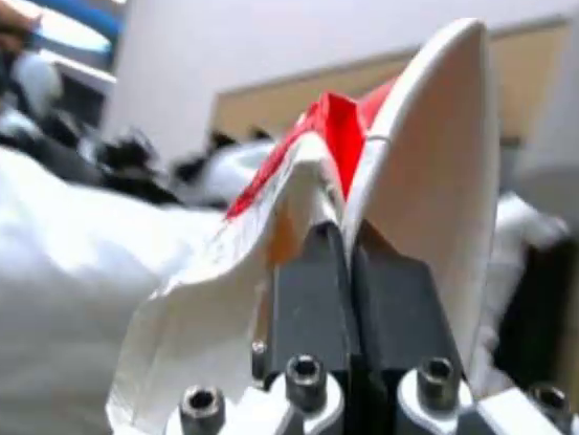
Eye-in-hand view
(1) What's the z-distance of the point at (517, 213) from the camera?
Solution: 39.0 inches
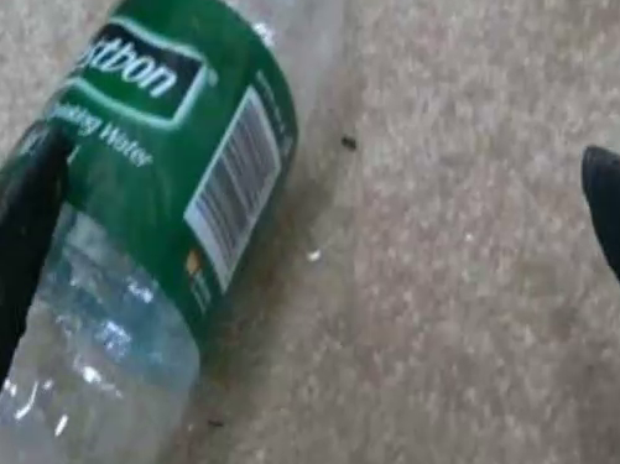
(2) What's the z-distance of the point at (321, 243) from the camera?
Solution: 7.2 inches
